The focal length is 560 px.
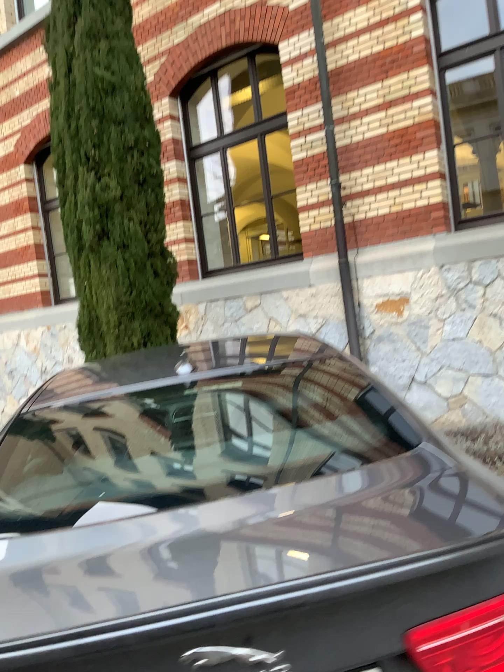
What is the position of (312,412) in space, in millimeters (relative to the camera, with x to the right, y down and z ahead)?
(190, 258, 1728)

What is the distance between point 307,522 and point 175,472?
438mm

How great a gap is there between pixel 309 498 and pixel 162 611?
0.42 meters

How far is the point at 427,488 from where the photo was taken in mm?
1241

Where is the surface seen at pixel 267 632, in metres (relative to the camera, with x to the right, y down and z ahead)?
(0.03, 0.48, 0.88)

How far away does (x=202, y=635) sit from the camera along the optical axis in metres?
0.85

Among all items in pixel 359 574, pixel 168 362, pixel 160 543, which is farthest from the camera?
pixel 168 362

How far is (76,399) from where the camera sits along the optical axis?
6.06ft

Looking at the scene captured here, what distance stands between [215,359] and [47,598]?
101 cm

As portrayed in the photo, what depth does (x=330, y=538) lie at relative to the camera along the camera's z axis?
3.42ft

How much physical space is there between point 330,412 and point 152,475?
59 cm

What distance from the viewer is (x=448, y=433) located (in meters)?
4.32

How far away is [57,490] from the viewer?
4.75 ft

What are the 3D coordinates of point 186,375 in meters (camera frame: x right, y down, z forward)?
(-0.21, 0.16, 1.86)

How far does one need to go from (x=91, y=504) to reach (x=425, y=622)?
0.77m

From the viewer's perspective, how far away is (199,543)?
42.5 inches

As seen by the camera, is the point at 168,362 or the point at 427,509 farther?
the point at 168,362

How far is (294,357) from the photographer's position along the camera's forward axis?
1.88 metres

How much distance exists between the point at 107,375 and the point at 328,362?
2.54 feet

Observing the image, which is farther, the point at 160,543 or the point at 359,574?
the point at 160,543

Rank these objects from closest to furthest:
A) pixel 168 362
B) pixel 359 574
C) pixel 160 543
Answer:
pixel 359 574
pixel 160 543
pixel 168 362

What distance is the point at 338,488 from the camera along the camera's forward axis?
125cm
